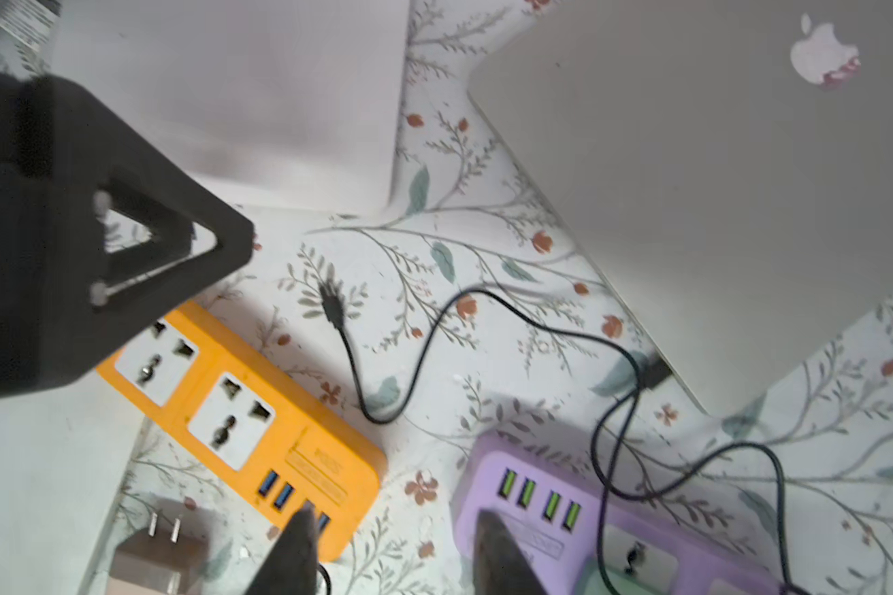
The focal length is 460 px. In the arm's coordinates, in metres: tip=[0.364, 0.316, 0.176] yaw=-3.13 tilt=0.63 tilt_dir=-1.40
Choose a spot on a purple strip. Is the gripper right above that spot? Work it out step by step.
Purple strip: at (525, 466)
Where the gripper would land: (430, 429)
Gap right in the picture ≈ 0.045 m
Gap up in the picture ≈ -0.012 m
Picture right, in the arm's axes = (cos(yaw), sin(yaw)) = (cos(-3.13), sin(-3.13)) = (-1.000, -0.012)
Picture up, in the arm's axes = (-sin(yaw), cos(yaw)) = (0.012, -1.000)
Move = gap right × picture right + gap up × picture up = 0.045 × (-1.000, -0.012) + (-0.012) × (0.012, -1.000) = (-0.045, 0.011) m
Goal = tip + move = (0.364, 0.316) + (-0.045, 0.011) = (0.319, 0.327) m
Length of the move = √((-0.045)² + 0.011²) = 0.046 m
Lined up (within 0.02 m)? 0.046 ≥ 0.02, so no
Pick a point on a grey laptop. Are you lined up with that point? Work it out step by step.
Grey laptop: at (736, 177)
Where the gripper would land: (430, 429)
Gap right in the picture ≈ 0.160 m
Gap up in the picture ≈ 0.122 m
Picture right, in the arm's axes = (cos(yaw), sin(yaw)) = (cos(-3.13), sin(-3.13)) = (-1.000, -0.012)
Picture up, in the arm's axes = (-sin(yaw), cos(yaw)) = (0.012, -1.000)
Move = gap right × picture right + gap up × picture up = 0.160 × (-1.000, -0.012) + 0.122 × (0.012, -1.000) = (-0.159, -0.124) m
Goal = tip + move = (0.364, 0.316) + (-0.159, -0.124) = (0.205, 0.192) m
Length of the move = √((-0.159)² + (-0.124)²) = 0.202 m
Lined up (within 0.02 m)? 0.202 ≥ 0.02, so no
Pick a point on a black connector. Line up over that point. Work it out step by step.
Black connector: at (656, 372)
Where the gripper would land: (430, 429)
Gap right in the picture ≈ 0.116 m
Gap up in the picture ≈ 0.029 m
Picture right, in the arm's axes = (cos(yaw), sin(yaw)) = (cos(-3.13), sin(-3.13)) = (-1.000, -0.012)
Picture up, in the arm's axes = (-sin(yaw), cos(yaw)) = (0.012, -1.000)
Move = gap right × picture right + gap up × picture up = 0.116 × (-1.000, -0.012) + 0.029 × (0.012, -1.000) = (-0.116, -0.030) m
Goal = tip + move = (0.364, 0.316) + (-0.116, -0.030) = (0.248, 0.286) m
Length of the move = √((-0.116)² + (-0.030)²) = 0.120 m
Lined up to begin with (within 0.02 m)? 0.120 ≥ 0.02, so no
